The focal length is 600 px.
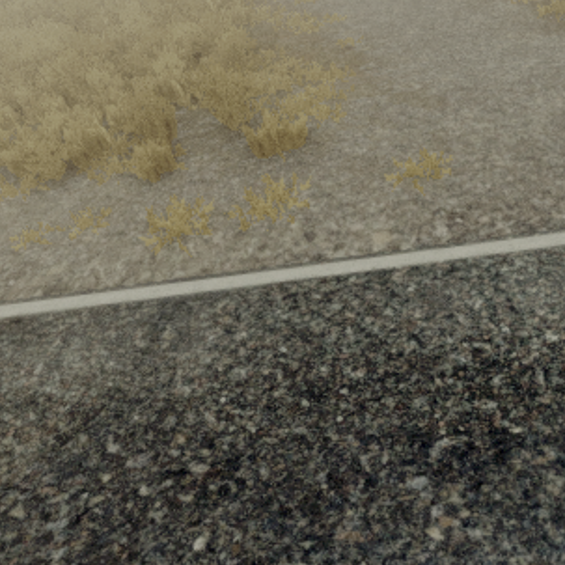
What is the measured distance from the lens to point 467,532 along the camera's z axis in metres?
2.90

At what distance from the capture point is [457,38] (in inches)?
324

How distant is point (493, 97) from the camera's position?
648cm

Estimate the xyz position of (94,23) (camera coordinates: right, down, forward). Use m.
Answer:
(-3.07, -4.34, 10.41)

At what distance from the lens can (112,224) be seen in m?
6.01

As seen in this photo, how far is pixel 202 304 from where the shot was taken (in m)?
4.66

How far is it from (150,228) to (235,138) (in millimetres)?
1747

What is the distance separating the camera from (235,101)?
6.72 metres

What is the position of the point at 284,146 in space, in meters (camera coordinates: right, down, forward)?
(0.05, -1.45, 6.40)

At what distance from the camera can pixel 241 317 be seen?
14.6 feet

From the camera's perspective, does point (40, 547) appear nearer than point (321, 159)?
Yes

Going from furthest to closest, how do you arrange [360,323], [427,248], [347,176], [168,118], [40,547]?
[168,118], [347,176], [427,248], [360,323], [40,547]

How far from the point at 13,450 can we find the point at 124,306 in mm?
1313

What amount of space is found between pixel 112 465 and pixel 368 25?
25.5 feet

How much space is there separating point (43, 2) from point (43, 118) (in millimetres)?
4496

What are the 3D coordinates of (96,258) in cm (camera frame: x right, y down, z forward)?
(-165, -22, 565)

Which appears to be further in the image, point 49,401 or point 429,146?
point 429,146

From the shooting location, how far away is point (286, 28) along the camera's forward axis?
9554mm

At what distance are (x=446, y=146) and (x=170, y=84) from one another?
395 centimetres

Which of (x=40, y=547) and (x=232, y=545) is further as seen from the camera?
(x=40, y=547)

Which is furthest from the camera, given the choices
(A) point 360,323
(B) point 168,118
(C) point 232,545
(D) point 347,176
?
(B) point 168,118

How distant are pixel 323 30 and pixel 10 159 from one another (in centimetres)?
499

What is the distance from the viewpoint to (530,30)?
315 inches
